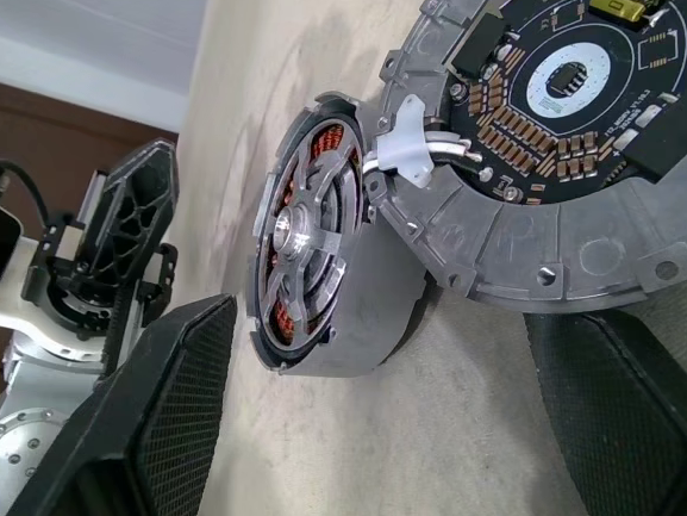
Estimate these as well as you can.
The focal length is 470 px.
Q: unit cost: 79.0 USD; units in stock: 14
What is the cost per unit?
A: 79.0 USD
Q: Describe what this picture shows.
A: A round motor-like part with silver spokes and copper-coloured windings sits next to a grey round housing holding a black circuit board, with black textured gripper fingers at the bottom and part of a robot arm on the left.
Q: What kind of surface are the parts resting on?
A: They are on a pale beige, slightly marked surface that looks like a worktable.
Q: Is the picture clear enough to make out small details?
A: Yes, it is fairly sharp, and small parts such as screws and wire windings can be seen.
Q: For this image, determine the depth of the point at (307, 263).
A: 0.139 meters or so.
